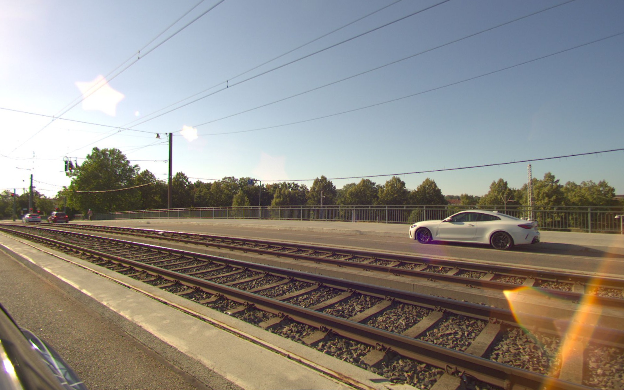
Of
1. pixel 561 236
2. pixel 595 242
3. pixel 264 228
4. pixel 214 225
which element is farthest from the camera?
pixel 214 225

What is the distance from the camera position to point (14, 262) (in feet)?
26.9

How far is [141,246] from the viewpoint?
10.4 m

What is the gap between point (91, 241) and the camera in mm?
12632

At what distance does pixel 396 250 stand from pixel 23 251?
11.1m

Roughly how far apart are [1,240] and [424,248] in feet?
50.4

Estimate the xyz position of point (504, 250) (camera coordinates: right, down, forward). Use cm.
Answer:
(690, 192, 1133)

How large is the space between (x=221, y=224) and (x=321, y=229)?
10.3 meters

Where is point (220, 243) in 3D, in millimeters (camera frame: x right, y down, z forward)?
(-3201, 1779, 12041)

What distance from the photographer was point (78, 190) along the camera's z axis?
6133 centimetres

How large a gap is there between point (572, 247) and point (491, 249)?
3138mm

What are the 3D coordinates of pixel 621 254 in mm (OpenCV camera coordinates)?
(10189, 1919, 10507)

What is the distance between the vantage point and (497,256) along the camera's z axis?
9.80 metres

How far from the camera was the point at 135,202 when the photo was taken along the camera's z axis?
66274mm

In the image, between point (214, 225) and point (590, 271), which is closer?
point (590, 271)

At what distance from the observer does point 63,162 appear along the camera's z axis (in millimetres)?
35169

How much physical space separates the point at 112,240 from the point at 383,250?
9.91 meters

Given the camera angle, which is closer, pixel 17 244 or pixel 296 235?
pixel 17 244

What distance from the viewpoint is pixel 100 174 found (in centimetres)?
6528

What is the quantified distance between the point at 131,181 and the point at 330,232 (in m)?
62.4

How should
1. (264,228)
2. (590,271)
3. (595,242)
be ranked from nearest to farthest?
(590,271) → (595,242) → (264,228)

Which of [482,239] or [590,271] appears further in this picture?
[482,239]

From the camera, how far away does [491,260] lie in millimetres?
9011
